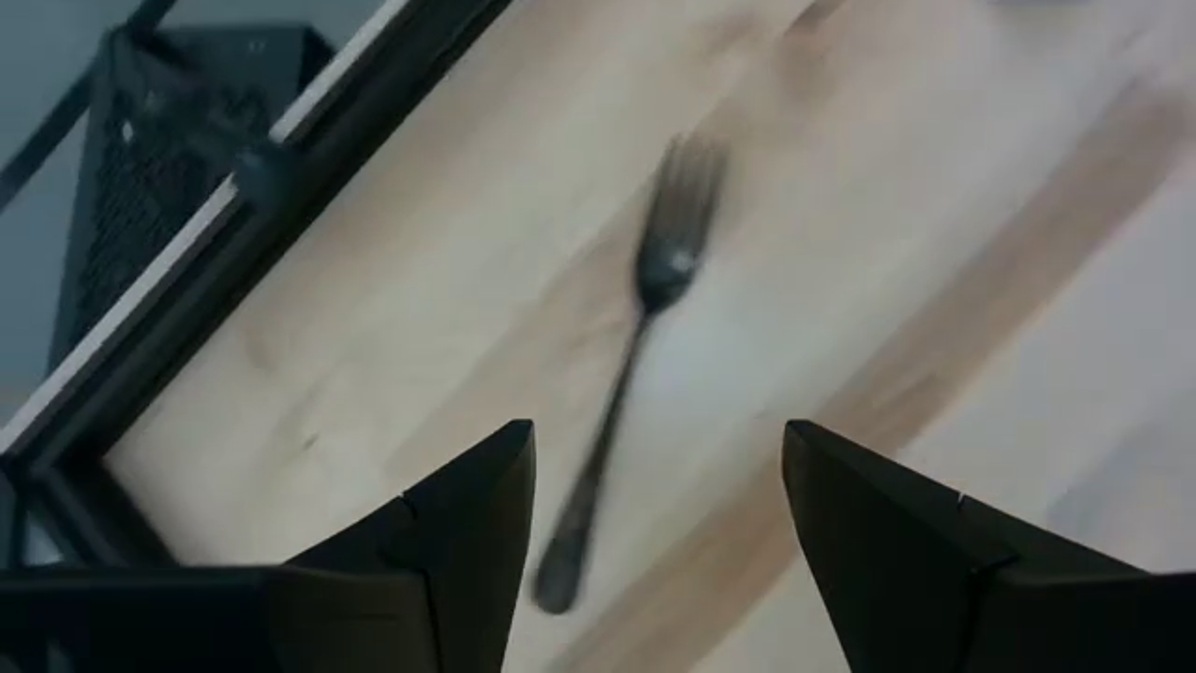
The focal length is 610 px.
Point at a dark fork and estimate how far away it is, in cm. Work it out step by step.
Location: (692, 171)
Opposite edges: (559, 611), (701, 141)
Apparent size = sqrt((701 - 559)^2 + (611 - 141)^2) = 491 px
Physical size ≈ 17.9 cm
Distance = focal length * physical size / apparent size = 610 * 17.9 / 491 = 22.2 cm
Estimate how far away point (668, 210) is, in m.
0.225
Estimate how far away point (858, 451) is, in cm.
9.1
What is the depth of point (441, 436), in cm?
23.1
